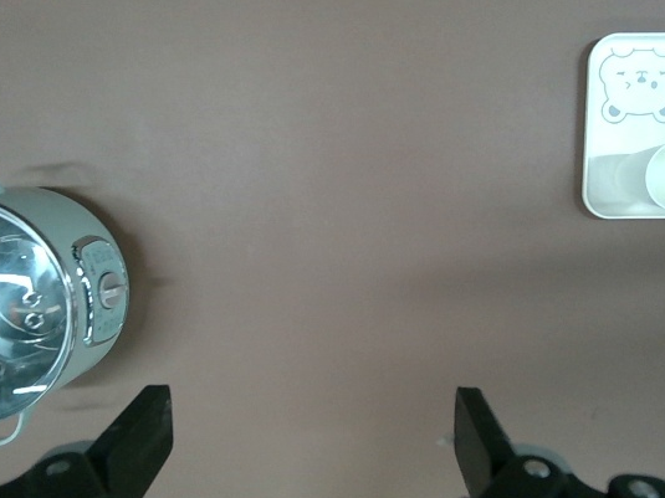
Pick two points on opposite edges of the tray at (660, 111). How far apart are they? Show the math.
Real size ≈ 22.1 cm
Opposite edges: (660, 34), (660, 217)
Size in the image = 217 - 34 = 183 px
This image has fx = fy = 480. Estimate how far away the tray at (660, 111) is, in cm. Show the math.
Depth = focal length · real size / size in the image = 480 · 22.1 / 183 = 58.0 cm
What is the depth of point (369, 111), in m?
0.592
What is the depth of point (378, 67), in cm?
58.7
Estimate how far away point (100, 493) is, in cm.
9.1
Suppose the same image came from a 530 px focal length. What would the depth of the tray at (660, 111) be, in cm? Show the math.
Depth = focal length · real size / size in the image = 530 · 22.1 / 183 = 64.0 cm
